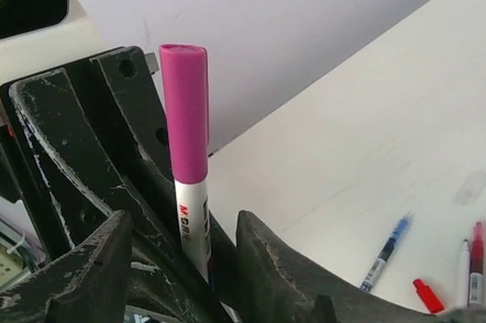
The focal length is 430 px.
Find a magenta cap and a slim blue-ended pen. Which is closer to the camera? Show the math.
Magenta cap: at (184, 63), depth ~ 10.6 cm
Slim blue-ended pen: at (404, 222), depth ~ 46.6 cm
Comparison: 10.6 < 46.6
Closer: magenta cap
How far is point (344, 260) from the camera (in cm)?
47.8
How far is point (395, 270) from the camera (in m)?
0.441
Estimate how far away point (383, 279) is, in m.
0.441
